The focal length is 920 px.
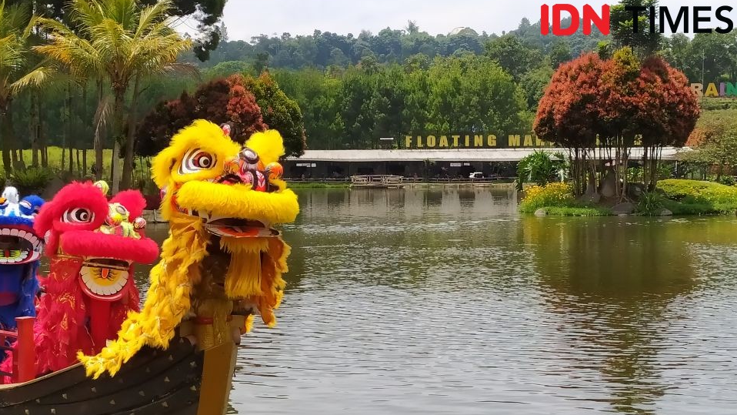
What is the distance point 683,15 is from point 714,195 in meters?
8.53

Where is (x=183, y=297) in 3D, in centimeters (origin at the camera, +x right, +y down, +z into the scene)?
(-133, 65, 660)

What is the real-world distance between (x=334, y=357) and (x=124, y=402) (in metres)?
5.06

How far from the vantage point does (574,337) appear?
13.0 metres

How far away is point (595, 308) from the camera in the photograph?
49.8ft

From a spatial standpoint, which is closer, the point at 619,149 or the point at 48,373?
the point at 48,373

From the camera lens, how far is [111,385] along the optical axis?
7104 mm

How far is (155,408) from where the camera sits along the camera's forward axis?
7020 mm

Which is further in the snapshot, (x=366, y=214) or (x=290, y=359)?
(x=366, y=214)

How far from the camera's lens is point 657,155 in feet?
115

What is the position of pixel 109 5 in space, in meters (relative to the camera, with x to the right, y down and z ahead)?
(-8.06, -6.28, 28.61)

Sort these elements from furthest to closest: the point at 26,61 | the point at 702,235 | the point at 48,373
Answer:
1. the point at 26,61
2. the point at 702,235
3. the point at 48,373

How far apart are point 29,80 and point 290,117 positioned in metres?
20.5

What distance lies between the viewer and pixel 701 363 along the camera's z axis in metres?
11.5

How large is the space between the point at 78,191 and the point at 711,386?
23.8 feet

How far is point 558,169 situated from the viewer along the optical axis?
131ft

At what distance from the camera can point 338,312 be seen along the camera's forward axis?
49.0 ft

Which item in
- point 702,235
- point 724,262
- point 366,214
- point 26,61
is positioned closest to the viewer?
point 724,262

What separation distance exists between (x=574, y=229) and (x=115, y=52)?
49.0 feet

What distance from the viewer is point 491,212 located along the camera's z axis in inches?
1481

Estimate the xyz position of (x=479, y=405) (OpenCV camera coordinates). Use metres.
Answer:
(1.20, 2.14, 9.97)

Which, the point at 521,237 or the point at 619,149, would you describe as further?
the point at 619,149

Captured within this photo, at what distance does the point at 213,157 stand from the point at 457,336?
7.33m
